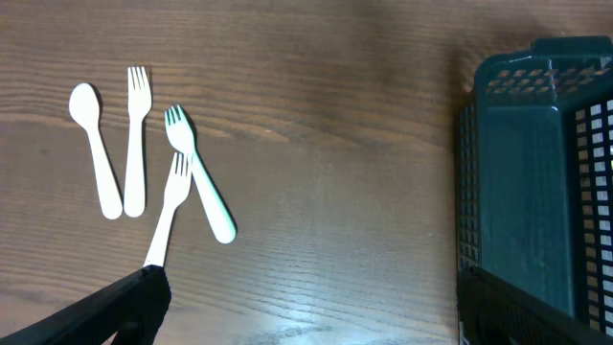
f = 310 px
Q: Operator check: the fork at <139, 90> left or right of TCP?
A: left
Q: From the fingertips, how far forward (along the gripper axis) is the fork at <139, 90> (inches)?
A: 11.1 in
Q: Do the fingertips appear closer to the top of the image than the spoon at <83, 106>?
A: no
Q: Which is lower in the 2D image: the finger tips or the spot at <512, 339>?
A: the spot at <512, 339>
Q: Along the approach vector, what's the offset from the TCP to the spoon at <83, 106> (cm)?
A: 27.7 cm
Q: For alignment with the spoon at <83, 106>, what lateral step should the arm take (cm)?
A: left 25.6 cm
